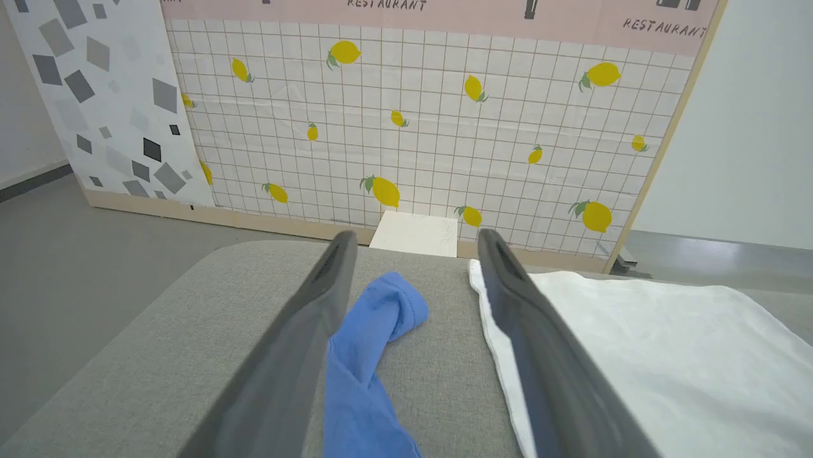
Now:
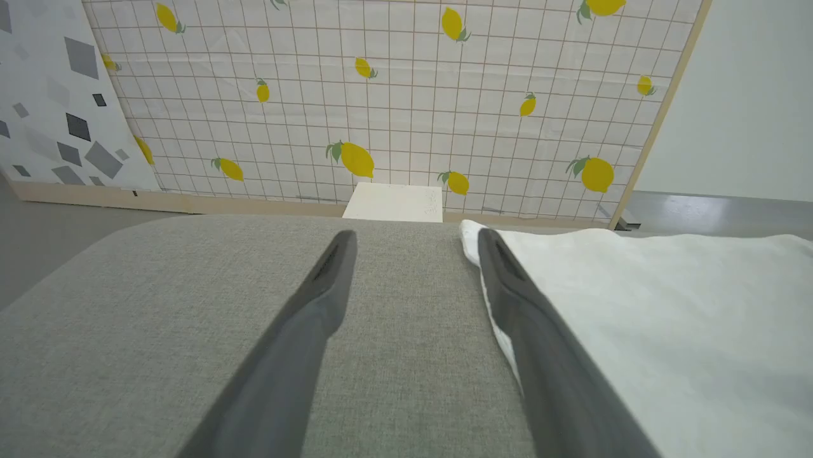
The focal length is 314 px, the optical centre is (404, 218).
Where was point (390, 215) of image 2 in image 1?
[412, 242]
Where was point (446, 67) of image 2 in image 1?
[466, 121]
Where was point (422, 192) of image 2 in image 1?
[440, 222]
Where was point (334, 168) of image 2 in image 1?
[365, 197]
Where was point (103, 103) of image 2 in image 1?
[177, 132]
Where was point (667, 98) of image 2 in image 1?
[659, 155]
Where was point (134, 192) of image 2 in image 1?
[192, 206]
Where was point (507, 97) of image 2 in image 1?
[517, 148]
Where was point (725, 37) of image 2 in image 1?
[719, 99]
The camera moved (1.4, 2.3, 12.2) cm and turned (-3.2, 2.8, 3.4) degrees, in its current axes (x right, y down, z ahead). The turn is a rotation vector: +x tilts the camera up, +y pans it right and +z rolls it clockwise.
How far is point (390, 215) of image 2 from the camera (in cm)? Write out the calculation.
Match in image 1: (412, 242)
Lens distortion: small
Corrected for the turn = (412, 242) rotated by (3.2, -2.8, -3.4) degrees = (398, 224)
Parallax in y = 224 - 215 = 9 px, too small to triangulate
Depth by eye ≈ 70.0 cm
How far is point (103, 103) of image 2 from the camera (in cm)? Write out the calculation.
Match in image 1: (177, 132)
Lens distortion: too large to triangulate
Depth by eye ≈ 75.3 cm
